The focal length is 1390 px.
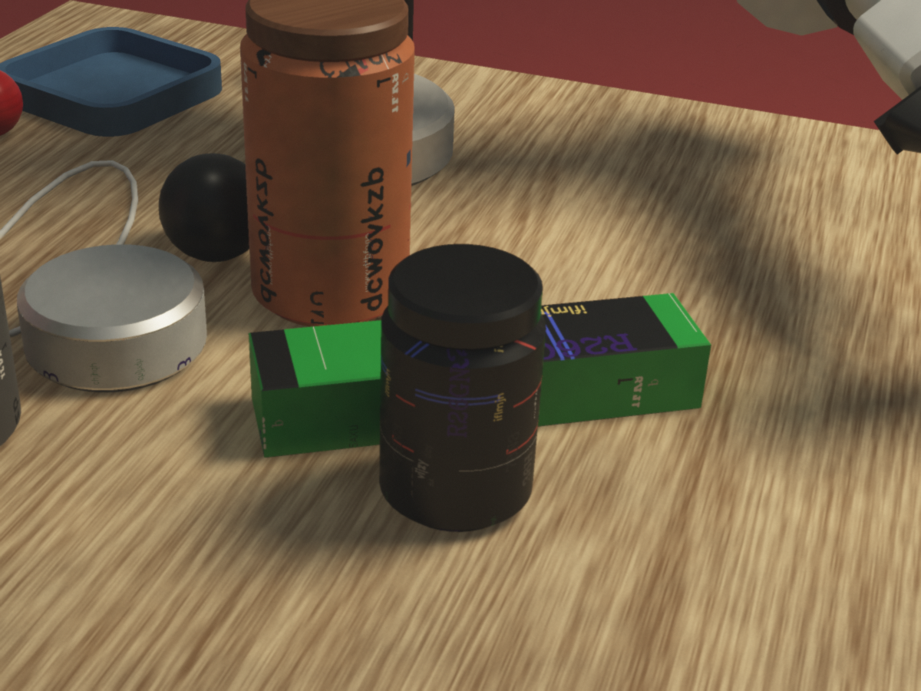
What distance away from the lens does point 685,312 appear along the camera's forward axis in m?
0.646

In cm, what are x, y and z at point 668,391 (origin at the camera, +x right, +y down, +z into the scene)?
(9.5, 2.1, 63.3)

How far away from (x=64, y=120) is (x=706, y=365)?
464 millimetres

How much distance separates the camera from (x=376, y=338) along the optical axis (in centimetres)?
61.6

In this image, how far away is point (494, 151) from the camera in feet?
2.867

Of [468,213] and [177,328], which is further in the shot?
[468,213]

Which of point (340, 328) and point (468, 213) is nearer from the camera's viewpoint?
point (340, 328)

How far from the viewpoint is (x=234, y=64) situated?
0.979 m

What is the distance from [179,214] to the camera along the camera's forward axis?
2.322 ft

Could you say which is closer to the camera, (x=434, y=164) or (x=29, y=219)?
(x=29, y=219)

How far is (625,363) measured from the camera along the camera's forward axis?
2.028 ft

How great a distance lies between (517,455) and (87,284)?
23.2 centimetres

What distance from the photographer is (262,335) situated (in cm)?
61.5

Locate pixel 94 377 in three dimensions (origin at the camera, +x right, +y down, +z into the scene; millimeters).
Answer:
(-164, 14, 626)

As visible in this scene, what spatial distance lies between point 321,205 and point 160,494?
6.17 inches

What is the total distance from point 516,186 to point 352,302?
0.192 m

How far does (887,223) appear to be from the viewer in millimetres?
812
